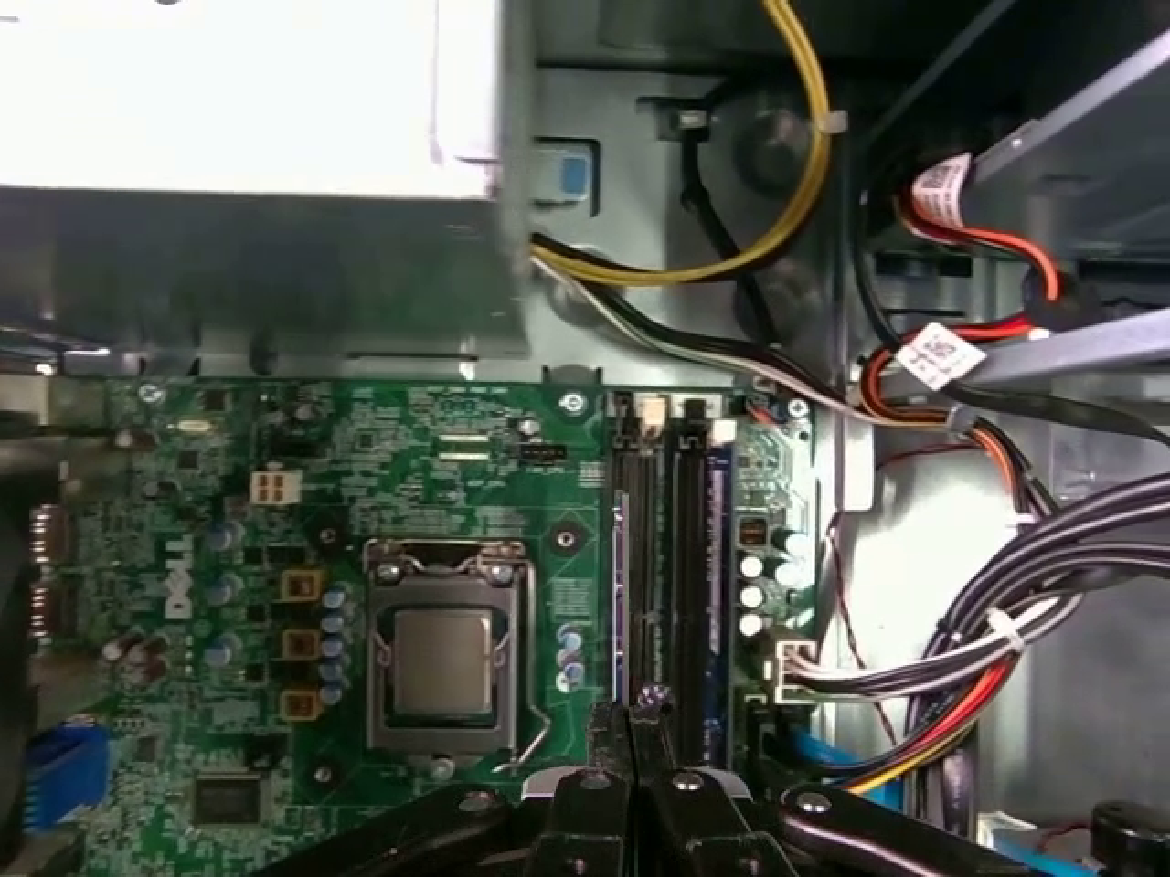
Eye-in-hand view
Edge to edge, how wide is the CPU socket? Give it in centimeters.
Something like 4.6 cm.
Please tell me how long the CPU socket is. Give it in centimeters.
6.5 cm or so.
